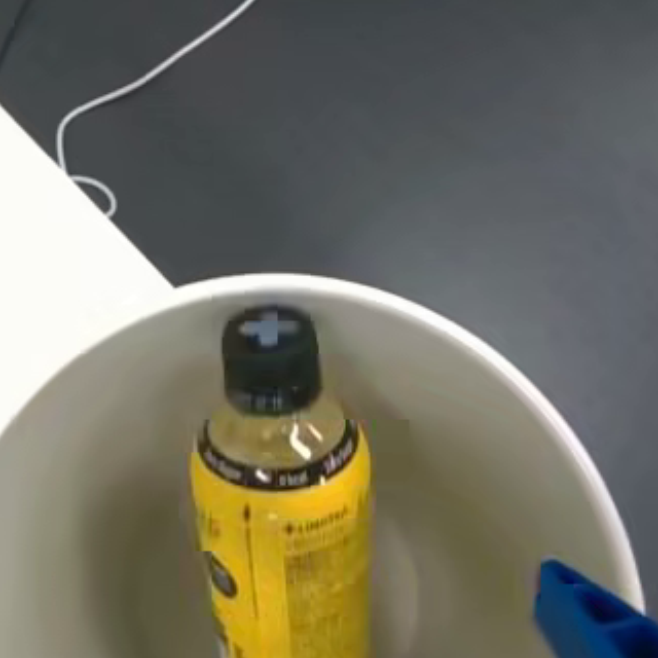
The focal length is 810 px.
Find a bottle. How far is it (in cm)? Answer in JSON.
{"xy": [280, 492], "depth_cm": 25.7}
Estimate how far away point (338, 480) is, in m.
0.26
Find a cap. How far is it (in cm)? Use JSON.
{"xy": [270, 360], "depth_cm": 24.8}
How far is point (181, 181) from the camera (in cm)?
133.3
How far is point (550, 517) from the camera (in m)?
0.26
